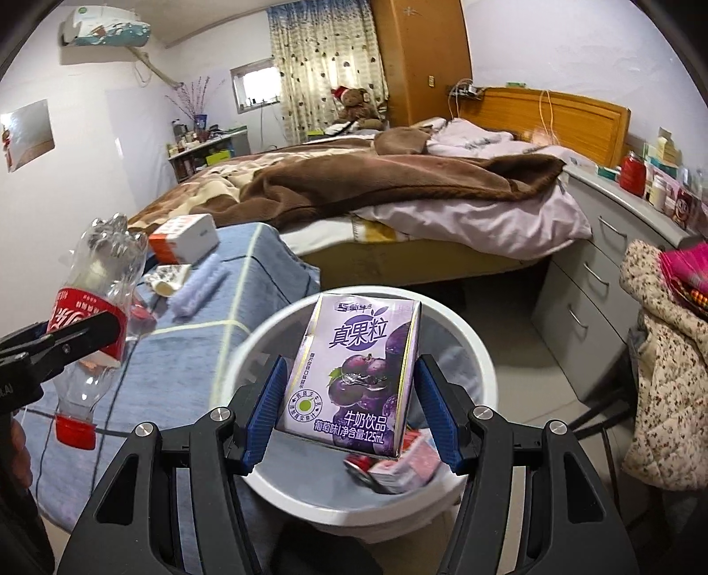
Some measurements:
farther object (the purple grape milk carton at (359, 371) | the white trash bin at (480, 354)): The white trash bin
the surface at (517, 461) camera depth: 6.1 centimetres
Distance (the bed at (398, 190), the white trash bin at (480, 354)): 51.2 centimetres
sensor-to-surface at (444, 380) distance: 9.3 centimetres
